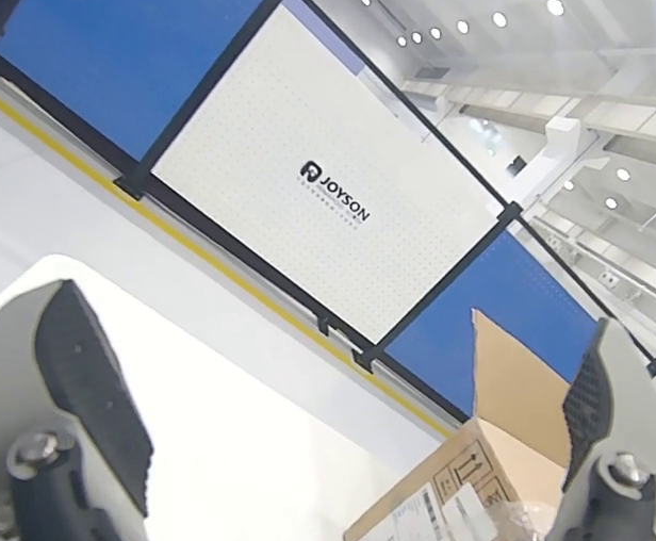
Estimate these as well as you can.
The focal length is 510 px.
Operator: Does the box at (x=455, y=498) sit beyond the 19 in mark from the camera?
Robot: no
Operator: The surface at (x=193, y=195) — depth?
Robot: It's roughly 242.0 cm from the lens.
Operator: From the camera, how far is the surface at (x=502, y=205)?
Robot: The camera is 255.5 cm from the surface at (x=502, y=205).
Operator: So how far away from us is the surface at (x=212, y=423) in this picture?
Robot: Roughly 43.1 cm.
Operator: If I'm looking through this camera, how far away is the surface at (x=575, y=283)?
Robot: Estimated at 277.9 cm.
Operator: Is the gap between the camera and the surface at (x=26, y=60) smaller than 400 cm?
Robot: yes
